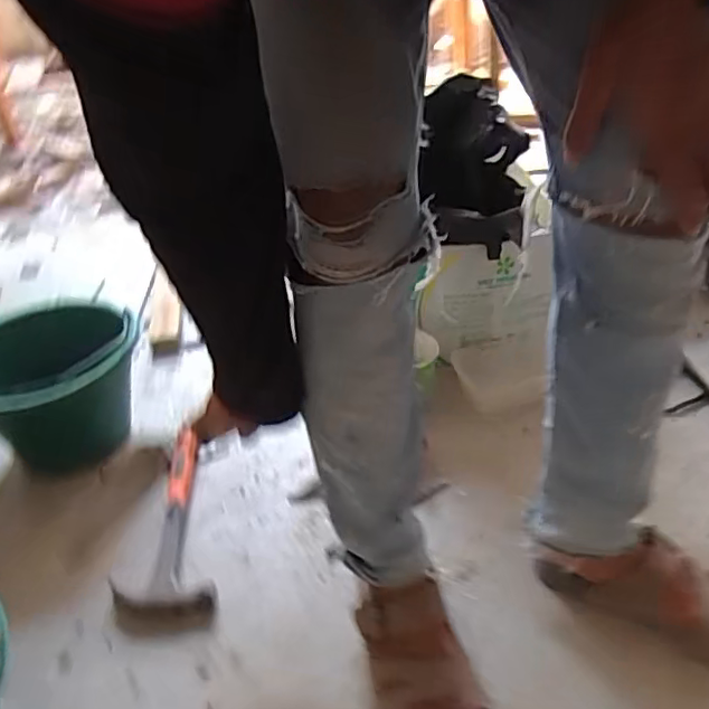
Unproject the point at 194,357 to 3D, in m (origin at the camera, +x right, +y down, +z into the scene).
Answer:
(-0.299, 0.005, 1.209)

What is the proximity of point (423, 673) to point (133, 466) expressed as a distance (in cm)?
36.5

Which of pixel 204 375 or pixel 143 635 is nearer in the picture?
pixel 143 635

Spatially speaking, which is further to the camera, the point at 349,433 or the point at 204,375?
the point at 204,375

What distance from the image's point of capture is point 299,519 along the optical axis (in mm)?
867

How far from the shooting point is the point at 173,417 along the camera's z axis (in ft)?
3.79

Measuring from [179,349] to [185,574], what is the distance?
0.52 m

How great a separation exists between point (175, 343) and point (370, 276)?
2.609ft

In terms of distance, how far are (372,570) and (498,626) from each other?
0.578 feet

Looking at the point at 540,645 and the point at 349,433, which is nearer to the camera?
the point at 349,433

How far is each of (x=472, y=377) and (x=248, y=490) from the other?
398 millimetres

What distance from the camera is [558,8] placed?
0.48 m

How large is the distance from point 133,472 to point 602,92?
56.6 centimetres

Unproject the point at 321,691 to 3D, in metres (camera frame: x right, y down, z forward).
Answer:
(-0.034, 0.345, 0.663)

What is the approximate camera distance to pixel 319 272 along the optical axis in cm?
50.7

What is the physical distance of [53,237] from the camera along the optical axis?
1722 mm

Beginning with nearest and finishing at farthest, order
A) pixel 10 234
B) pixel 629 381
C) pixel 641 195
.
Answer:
pixel 641 195 < pixel 629 381 < pixel 10 234

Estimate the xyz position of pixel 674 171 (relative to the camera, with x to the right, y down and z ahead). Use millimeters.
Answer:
(227, -130, 460)

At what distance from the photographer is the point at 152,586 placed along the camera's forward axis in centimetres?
77.9

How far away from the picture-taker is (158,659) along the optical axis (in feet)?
2.35

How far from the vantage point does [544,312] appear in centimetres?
106.7

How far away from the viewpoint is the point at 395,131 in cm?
48.6

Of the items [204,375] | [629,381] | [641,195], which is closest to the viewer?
[641,195]
